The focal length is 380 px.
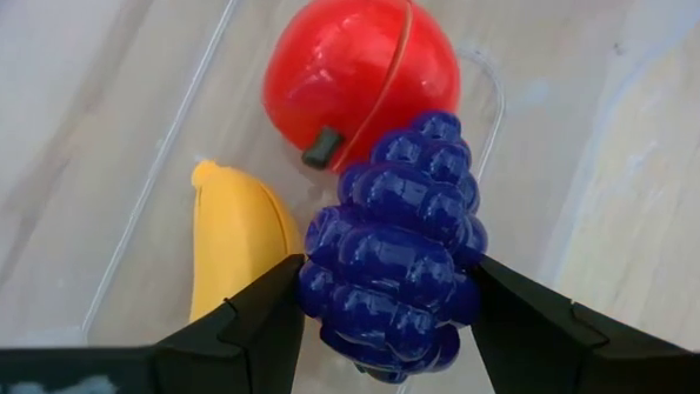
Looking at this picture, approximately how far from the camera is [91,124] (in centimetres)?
14.6

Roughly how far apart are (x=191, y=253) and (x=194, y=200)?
20mm

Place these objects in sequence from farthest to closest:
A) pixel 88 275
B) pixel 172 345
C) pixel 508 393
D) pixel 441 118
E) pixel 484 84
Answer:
pixel 484 84, pixel 88 275, pixel 441 118, pixel 508 393, pixel 172 345

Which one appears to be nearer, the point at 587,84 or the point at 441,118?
the point at 441,118

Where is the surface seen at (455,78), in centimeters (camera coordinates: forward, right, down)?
(11.7, 3.2, -3.6)

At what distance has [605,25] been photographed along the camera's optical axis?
0.173m

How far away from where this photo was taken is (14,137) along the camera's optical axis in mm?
143

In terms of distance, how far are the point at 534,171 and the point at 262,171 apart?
0.113 metres

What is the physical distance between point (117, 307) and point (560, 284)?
176 millimetres

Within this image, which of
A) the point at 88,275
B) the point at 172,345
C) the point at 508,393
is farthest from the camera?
the point at 88,275

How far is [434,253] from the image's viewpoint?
86 mm

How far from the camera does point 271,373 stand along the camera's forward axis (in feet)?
0.229

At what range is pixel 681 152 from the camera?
17.0 cm

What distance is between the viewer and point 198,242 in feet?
0.406

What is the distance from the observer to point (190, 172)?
14.8cm

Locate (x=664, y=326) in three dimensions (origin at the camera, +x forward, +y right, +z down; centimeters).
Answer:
(16.1, 13.4, 5.5)

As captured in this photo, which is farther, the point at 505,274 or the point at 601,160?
the point at 601,160

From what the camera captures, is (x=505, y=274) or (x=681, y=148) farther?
(x=681, y=148)

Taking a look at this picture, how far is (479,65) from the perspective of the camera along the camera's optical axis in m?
0.164

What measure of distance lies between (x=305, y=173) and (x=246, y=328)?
0.312 ft

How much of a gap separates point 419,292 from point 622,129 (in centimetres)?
14.4

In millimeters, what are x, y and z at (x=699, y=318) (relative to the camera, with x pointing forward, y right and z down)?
(163, 150, 52)

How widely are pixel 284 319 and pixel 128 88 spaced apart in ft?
0.402
